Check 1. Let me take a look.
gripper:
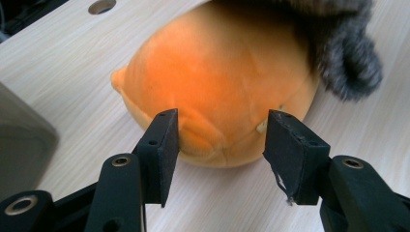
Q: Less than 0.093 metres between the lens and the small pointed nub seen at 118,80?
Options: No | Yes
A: No
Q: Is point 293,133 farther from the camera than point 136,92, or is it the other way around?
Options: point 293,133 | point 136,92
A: point 136,92
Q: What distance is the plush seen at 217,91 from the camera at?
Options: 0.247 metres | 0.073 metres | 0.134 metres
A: 0.134 metres
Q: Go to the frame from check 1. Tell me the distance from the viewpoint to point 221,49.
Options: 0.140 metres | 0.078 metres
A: 0.140 metres
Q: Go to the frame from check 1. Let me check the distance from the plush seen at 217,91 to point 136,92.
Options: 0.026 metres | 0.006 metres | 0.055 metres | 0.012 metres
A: 0.055 metres
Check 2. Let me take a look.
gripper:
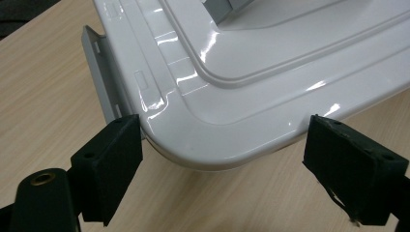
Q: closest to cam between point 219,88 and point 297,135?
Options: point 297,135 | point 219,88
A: point 297,135
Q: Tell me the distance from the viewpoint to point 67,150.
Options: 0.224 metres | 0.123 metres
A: 0.224 metres
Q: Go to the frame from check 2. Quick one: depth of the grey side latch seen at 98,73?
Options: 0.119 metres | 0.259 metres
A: 0.119 metres
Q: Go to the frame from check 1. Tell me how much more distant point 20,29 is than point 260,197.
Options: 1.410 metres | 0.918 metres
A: 1.410 metres
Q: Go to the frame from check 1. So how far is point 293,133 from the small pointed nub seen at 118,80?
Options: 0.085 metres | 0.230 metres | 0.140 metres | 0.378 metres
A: 0.140 metres
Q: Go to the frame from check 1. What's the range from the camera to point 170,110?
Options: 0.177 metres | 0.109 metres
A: 0.109 metres
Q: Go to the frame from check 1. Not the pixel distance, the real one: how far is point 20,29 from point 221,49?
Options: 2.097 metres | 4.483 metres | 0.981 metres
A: 2.097 metres
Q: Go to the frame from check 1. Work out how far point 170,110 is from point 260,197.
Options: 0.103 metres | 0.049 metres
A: 0.103 metres
